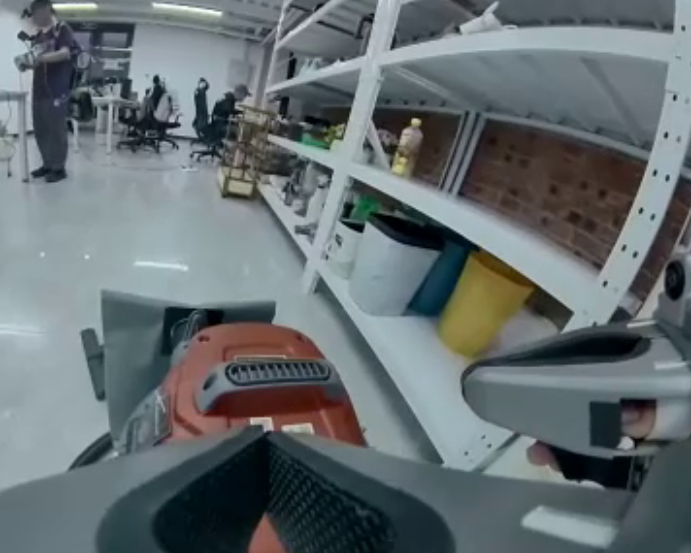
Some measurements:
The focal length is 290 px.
In camera coordinates, the point at <134, 55> has a depth of 3.91 m.
From the lens, the point at <377, 202> is about 1.71 m away.
The z-distance from the camera to the point at <39, 183> is 1.50 m.
Between the point at <214, 255> and the point at <49, 453>, the one closer to the camera is the point at <49, 453>.
From the viewpoint of this photo, the point at <412, 78> is 1.06 m away.
Relative to the camera, the point at <253, 47> sits at a depth of 5.00 m.
A straight line from the point at <214, 255> to the point at <412, 78> would be 1.20 m long.
